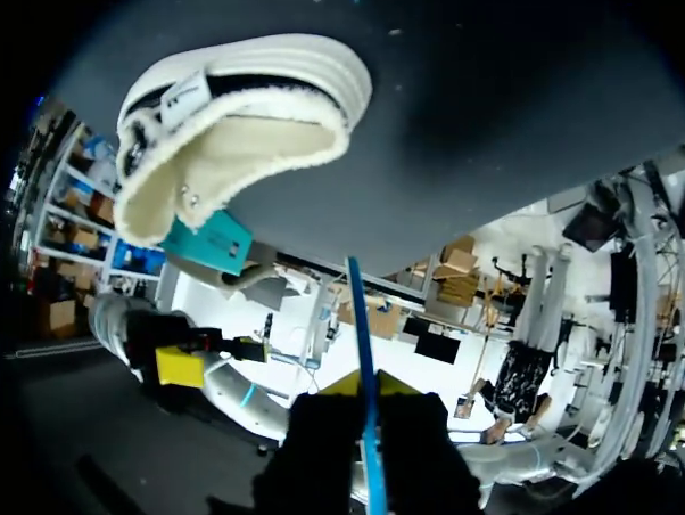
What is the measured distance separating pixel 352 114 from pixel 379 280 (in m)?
1.343

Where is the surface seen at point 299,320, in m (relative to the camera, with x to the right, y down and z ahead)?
(-0.596, 0.857, 3.164)

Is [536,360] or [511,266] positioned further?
[511,266]

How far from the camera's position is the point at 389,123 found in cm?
14.4

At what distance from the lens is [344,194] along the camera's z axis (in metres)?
0.278

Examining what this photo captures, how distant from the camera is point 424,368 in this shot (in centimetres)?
303.0

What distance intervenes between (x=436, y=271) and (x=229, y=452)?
3783mm

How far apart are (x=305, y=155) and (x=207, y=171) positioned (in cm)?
8.8

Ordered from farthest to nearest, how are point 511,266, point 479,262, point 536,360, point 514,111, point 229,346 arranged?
1. point 479,262
2. point 511,266
3. point 536,360
4. point 229,346
5. point 514,111

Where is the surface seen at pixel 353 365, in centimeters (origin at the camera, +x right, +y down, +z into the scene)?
(13.2, 149.3, 308.3)

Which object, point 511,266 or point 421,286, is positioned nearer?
point 421,286

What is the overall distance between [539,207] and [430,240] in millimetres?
1355

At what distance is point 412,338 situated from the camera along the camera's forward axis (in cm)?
308.3

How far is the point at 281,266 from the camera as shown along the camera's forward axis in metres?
1.497

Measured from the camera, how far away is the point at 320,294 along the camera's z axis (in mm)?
1439

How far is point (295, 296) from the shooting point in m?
3.190

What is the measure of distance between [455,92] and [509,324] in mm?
2425

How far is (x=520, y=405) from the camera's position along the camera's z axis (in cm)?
108.1

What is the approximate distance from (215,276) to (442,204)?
75.50 inches

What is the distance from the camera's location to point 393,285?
1.406 m

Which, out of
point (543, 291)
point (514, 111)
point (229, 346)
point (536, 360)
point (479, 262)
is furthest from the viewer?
point (479, 262)

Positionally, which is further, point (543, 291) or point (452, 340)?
point (452, 340)

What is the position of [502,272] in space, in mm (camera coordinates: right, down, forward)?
(1553, 121, 1949)
